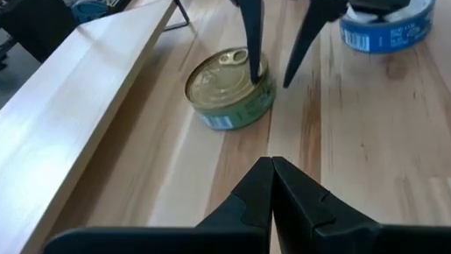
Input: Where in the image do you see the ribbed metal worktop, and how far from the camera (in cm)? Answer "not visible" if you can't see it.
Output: not visible
Input: What gripper opening do I need for the gold-lidded tin in cm? Answer "not visible" if you can't see it.
Output: 8 centimeters.
